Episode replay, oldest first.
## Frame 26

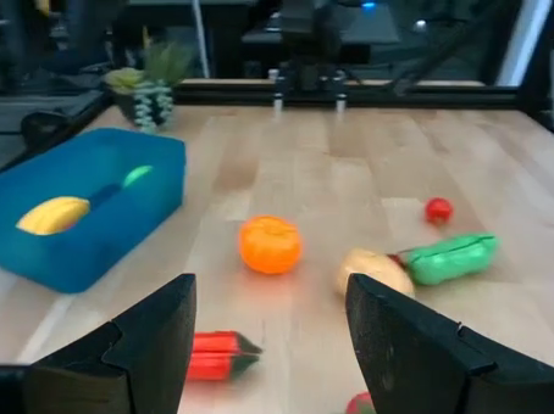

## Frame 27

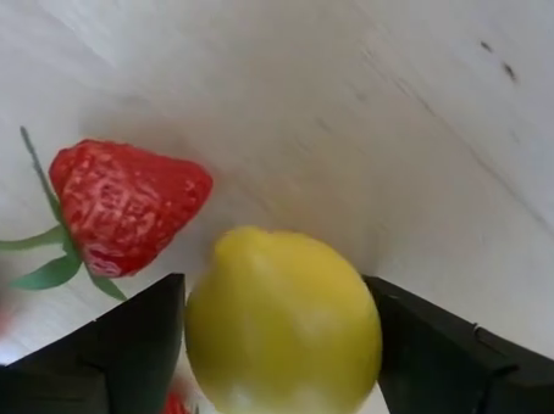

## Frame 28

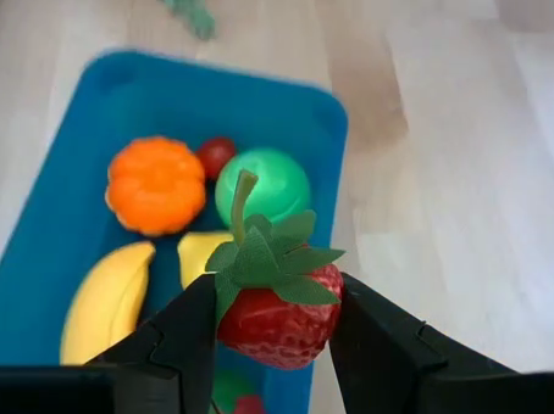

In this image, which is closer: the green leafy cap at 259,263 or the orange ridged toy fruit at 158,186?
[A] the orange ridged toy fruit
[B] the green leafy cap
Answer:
B
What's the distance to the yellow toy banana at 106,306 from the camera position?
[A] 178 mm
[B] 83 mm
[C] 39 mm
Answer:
A
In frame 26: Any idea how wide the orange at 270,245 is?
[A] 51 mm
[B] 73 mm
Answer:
A
